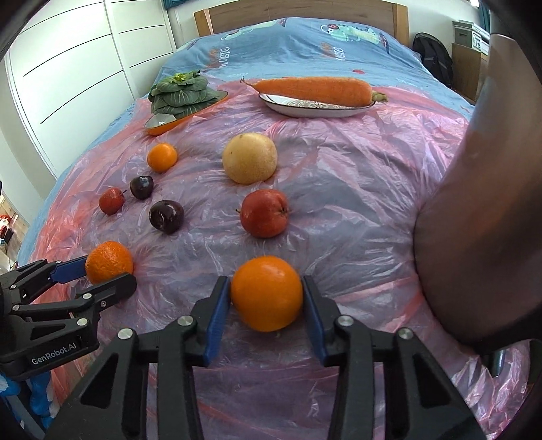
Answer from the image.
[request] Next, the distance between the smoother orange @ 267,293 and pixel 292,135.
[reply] 174 mm
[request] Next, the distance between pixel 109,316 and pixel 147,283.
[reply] 48 mm
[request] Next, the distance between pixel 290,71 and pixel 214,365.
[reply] 639 mm
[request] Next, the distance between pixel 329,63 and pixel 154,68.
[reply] 1251 mm
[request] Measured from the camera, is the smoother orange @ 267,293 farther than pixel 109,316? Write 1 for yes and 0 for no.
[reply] 0
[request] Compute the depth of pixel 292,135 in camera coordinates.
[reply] 207 mm
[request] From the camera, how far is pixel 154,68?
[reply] 1003 mm
